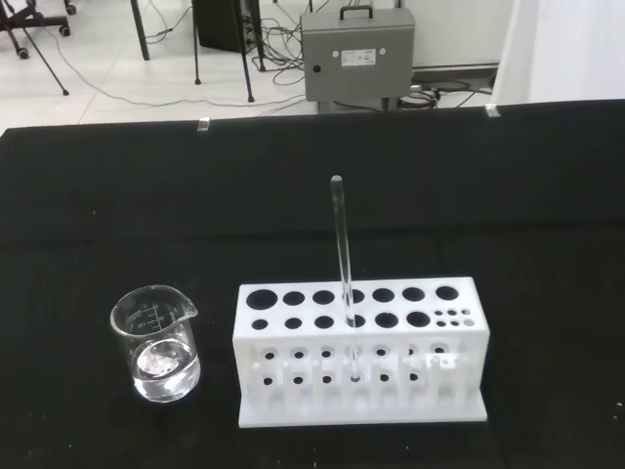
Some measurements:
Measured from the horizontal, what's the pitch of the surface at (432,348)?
82 deg

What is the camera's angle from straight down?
52 deg

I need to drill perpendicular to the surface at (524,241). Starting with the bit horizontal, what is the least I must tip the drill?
90 deg

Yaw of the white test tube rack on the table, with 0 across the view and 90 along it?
0 deg

